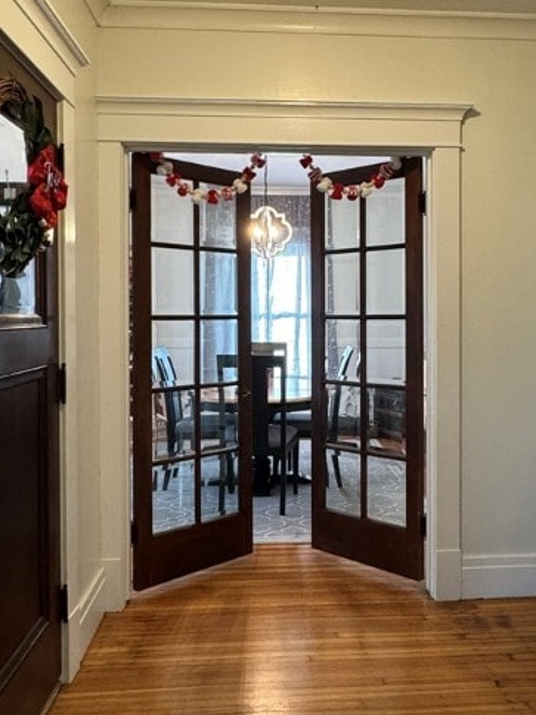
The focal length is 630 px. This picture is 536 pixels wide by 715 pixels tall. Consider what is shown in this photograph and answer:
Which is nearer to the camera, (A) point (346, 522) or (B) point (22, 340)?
(B) point (22, 340)

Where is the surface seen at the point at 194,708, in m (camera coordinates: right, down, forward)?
(-0.24, 1.18, 2.23)

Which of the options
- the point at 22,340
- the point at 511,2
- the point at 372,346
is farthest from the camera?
the point at 372,346

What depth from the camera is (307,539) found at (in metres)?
3.86

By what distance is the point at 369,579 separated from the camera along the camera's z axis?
3223 mm

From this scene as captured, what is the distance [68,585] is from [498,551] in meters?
1.91

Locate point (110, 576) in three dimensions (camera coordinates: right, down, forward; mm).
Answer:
(-701, 979, 2953)

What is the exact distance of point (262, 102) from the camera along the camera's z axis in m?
2.81

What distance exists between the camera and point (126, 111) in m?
2.83

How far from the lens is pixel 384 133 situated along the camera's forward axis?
2.82m

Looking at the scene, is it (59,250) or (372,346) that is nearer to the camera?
(59,250)

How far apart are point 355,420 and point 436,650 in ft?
3.94

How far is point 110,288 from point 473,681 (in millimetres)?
2171

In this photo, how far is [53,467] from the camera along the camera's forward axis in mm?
2282

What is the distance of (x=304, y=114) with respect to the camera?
2.83 metres

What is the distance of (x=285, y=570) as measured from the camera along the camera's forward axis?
3358 millimetres

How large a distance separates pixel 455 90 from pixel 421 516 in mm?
2062

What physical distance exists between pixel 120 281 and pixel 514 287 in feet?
6.05

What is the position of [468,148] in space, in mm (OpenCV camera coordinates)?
(952, -991, 2849)

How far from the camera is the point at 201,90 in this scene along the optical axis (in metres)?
2.84

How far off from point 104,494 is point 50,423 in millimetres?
778

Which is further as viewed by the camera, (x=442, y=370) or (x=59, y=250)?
(x=442, y=370)

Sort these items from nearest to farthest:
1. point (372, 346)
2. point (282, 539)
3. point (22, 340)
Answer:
point (22, 340) < point (372, 346) < point (282, 539)
